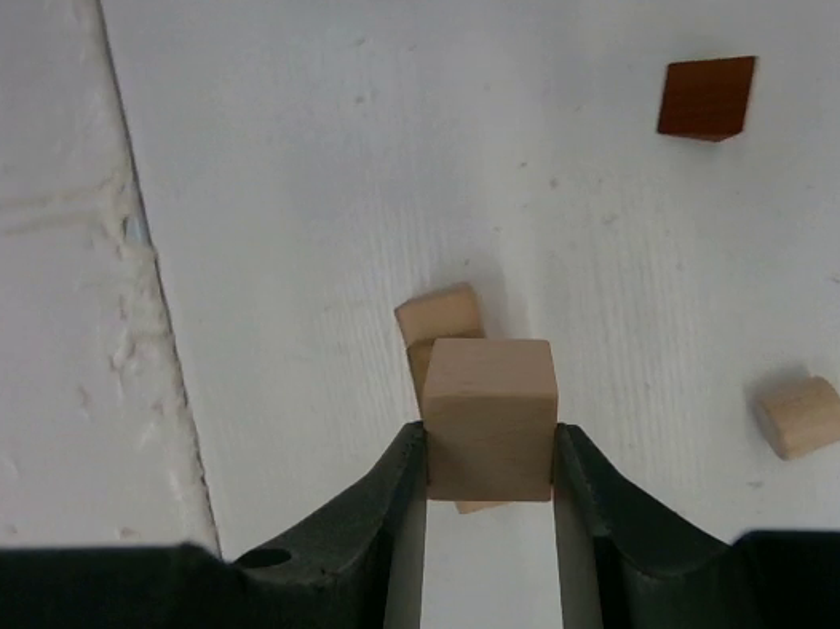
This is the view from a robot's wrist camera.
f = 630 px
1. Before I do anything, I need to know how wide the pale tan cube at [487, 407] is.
2.9 centimeters.
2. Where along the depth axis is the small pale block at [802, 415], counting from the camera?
26.4 centimeters.
